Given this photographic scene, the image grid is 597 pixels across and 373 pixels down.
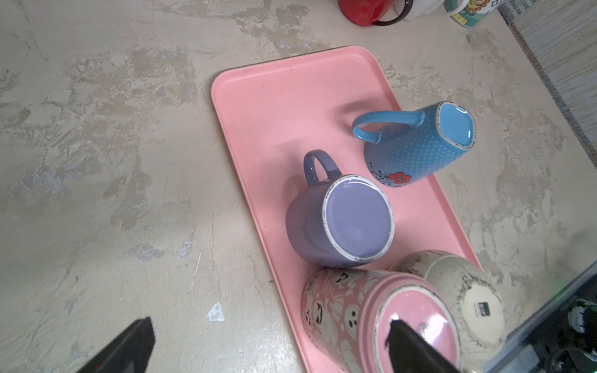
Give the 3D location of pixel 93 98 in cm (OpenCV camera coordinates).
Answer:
(-23.6, -9.4, 25.4)

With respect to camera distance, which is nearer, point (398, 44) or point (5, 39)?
point (5, 39)

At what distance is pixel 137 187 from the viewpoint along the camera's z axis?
0.829 feet

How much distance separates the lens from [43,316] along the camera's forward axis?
205 millimetres

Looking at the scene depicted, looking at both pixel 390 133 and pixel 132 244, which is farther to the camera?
pixel 390 133

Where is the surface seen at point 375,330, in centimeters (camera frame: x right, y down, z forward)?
(5.0, 9.1, 18.4)

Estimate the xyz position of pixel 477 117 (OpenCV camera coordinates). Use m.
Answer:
(0.308, -0.114, 0.468)

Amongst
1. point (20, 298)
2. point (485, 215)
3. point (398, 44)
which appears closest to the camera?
point (20, 298)

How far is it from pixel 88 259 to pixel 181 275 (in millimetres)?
89

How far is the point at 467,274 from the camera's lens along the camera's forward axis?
26.3cm

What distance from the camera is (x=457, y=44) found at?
50.2 cm

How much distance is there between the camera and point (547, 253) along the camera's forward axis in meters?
0.443

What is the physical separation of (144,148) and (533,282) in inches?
22.21

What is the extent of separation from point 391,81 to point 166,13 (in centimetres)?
35.5

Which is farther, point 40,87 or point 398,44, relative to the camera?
point 398,44

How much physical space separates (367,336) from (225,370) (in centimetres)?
15.5

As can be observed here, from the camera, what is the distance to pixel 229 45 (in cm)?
32.9

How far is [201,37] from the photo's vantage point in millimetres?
316

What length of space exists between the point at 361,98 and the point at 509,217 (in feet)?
0.955

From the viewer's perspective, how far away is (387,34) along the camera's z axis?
0.442 m

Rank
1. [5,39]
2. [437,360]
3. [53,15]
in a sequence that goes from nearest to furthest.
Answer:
1. [437,360]
2. [5,39]
3. [53,15]

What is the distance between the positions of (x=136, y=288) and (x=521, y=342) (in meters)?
0.488

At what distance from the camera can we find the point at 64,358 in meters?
0.206
